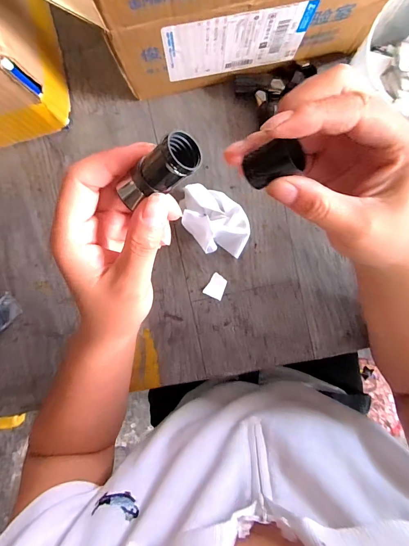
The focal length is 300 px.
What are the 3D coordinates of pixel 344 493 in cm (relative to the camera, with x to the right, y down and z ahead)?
(10.1, 15.9, 21.6)

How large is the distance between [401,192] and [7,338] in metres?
0.412

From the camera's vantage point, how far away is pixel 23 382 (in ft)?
1.174

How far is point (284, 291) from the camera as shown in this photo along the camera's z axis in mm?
345

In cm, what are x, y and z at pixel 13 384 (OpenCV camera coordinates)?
(-23.2, 13.5, 36.4)

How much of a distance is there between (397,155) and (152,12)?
0.668 feet

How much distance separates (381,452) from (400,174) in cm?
23.7

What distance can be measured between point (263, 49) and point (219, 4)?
0.079 meters

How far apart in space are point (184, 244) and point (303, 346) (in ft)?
0.594

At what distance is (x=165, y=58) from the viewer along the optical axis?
0.900ft

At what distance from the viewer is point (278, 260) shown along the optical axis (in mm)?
343

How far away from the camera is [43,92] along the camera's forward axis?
28.1 cm

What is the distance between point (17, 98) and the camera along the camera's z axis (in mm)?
269

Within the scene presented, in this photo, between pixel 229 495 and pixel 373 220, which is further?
pixel 229 495

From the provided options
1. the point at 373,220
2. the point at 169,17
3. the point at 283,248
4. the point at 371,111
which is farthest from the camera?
the point at 283,248

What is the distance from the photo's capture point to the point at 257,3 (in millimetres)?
231

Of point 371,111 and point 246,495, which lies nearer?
point 371,111

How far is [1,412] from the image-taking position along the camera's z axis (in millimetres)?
364

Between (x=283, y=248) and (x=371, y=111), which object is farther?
(x=283, y=248)

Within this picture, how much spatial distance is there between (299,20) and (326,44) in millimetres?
57

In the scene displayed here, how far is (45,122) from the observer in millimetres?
313

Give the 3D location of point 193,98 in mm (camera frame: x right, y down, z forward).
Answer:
(-12, -196, 336)

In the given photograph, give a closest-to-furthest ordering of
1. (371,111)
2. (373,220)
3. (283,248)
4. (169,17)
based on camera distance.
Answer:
1. (371,111)
2. (373,220)
3. (169,17)
4. (283,248)
